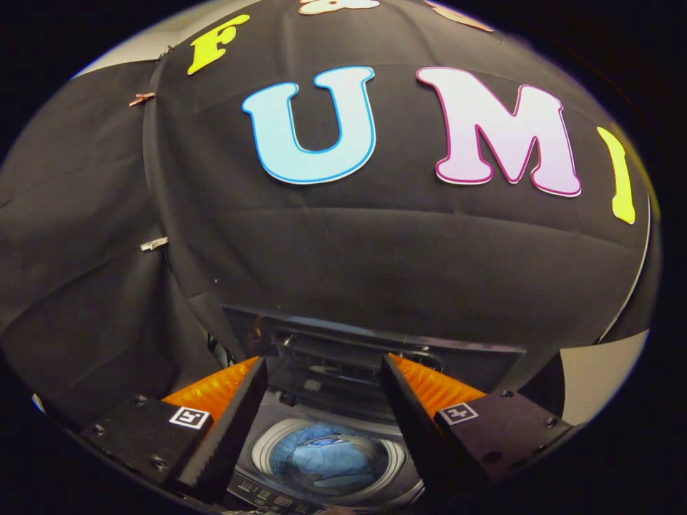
Q: So how far is the spot at pixel x=419, y=293 from the black cloth wall at x=361, y=250 (inches)? Just the number.
A: 7.1
Q: Tell me whether the spot at pixel x=290, y=329 is closer to the camera than the black cloth wall at x=361, y=250. Return a boolean.
A: true
Q: Is the spot at pixel x=419, y=293 less than 37 inches away from where the picture was taken? Return a boolean.
A: true
Q: Estimate depth: the spot at pixel x=338, y=245. Give it in inches. Just the number.
A: 21.4
Q: does the spot at pixel x=300, y=214 exceed 8.8 inches in distance from the camera
Return a boolean.
A: true
